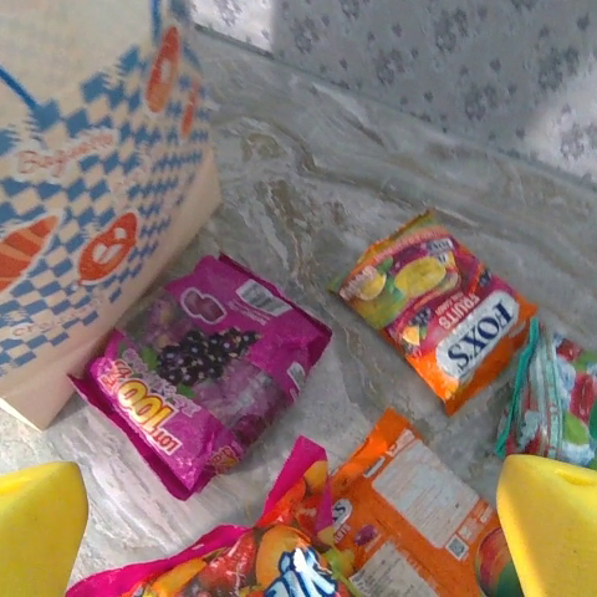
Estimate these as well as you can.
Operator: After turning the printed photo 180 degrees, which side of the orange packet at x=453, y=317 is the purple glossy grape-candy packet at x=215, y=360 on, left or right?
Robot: Right.
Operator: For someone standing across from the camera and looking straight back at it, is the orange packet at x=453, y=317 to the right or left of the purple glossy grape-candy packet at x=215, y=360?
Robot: Left.
